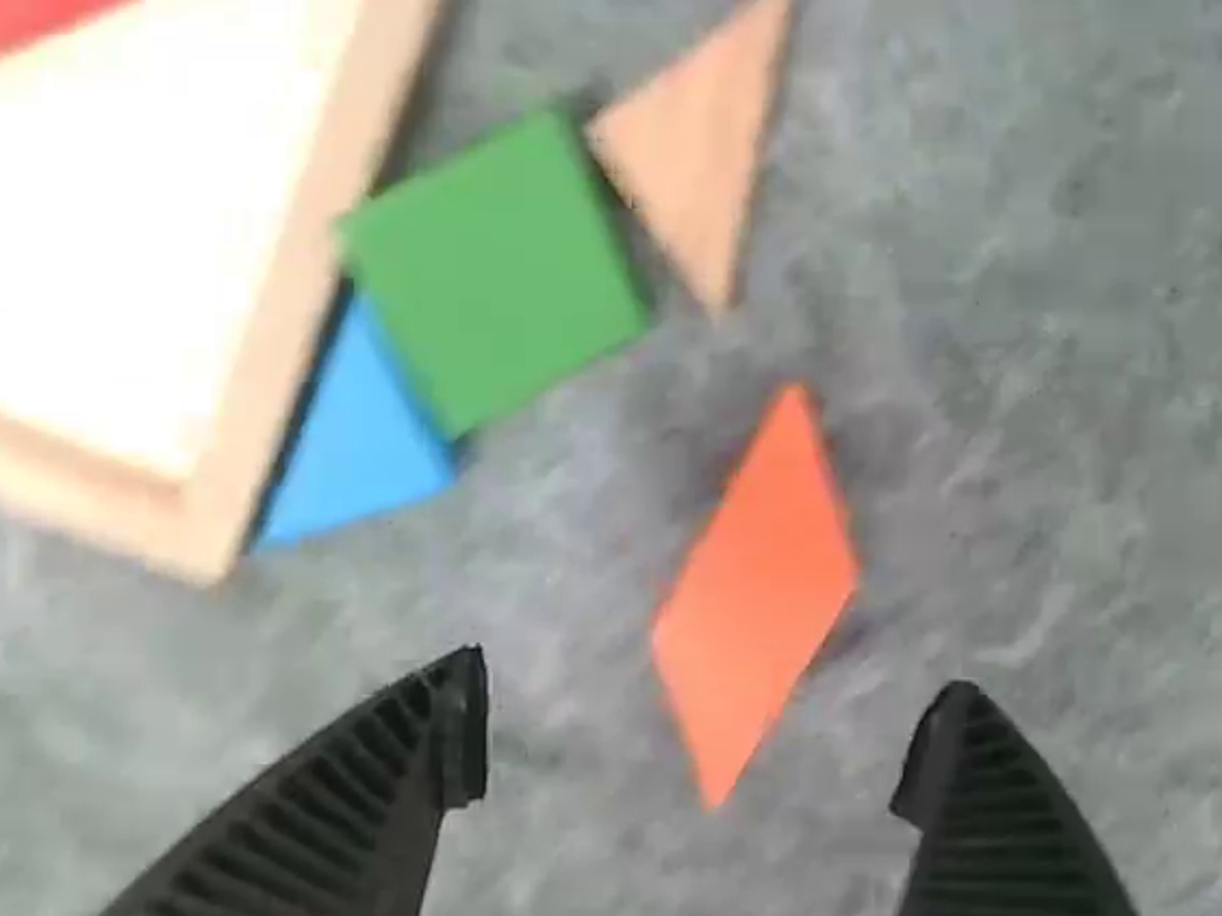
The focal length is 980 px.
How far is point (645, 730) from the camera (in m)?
0.180
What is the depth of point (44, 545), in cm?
16.6
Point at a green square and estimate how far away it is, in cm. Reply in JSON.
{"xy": [493, 265], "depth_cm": 14.4}
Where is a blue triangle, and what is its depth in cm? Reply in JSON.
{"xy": [348, 446], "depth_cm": 15.2}
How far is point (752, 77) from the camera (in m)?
0.138
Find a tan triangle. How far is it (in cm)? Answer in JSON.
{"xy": [702, 142], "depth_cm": 14.1}
